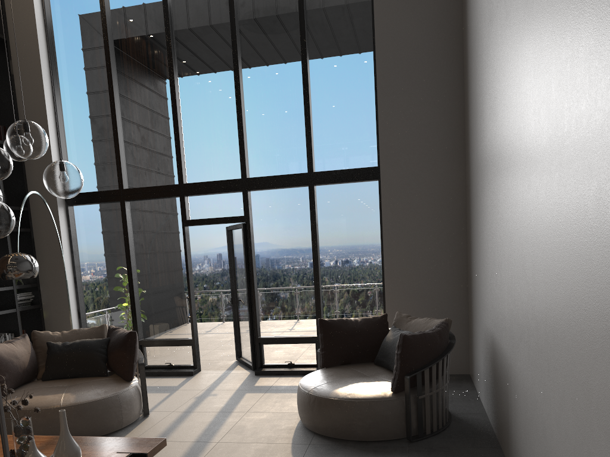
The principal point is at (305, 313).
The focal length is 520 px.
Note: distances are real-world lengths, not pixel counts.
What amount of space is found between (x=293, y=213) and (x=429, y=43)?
96.6 inches

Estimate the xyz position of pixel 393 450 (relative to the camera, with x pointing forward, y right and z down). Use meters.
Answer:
(4.07, 0.69, 1.08)

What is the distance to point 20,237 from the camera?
7096mm

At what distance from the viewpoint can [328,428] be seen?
4.35 m

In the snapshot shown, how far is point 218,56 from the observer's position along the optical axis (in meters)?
6.53

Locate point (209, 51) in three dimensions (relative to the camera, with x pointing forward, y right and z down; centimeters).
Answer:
(655, -119, -329)

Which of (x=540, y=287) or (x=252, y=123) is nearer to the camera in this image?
(x=540, y=287)

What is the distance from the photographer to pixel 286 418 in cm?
499

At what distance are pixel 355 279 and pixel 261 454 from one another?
10.00 feet

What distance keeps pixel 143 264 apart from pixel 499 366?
4966 mm

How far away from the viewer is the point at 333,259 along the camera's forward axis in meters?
6.60

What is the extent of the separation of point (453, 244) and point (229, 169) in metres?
2.97

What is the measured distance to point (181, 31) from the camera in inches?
259

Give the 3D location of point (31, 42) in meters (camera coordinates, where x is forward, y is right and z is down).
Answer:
(6.72, -3.53, -3.49)

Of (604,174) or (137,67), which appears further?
(137,67)

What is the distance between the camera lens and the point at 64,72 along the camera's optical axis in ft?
22.9

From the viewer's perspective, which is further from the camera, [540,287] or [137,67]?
[137,67]

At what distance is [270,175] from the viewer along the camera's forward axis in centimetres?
661

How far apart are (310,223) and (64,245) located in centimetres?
337

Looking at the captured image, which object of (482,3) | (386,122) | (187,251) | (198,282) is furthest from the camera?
(198,282)

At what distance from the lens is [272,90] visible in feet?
21.2

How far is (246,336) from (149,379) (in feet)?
4.62

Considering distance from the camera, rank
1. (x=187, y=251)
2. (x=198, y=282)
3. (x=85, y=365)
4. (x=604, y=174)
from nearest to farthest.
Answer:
(x=604, y=174)
(x=85, y=365)
(x=187, y=251)
(x=198, y=282)
